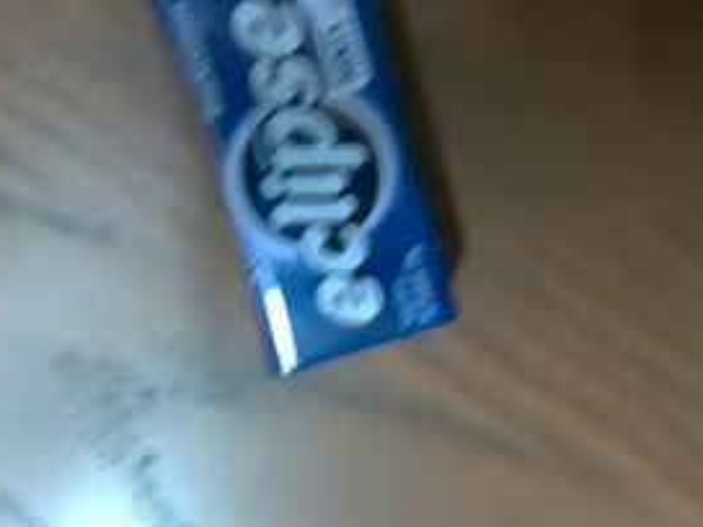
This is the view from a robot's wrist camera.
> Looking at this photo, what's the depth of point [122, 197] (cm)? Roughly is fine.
17
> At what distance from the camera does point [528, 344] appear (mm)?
189
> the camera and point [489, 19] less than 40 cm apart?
Yes.
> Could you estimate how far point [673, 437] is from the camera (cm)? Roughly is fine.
20
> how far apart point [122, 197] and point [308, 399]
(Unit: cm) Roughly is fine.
6
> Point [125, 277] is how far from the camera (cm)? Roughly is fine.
18
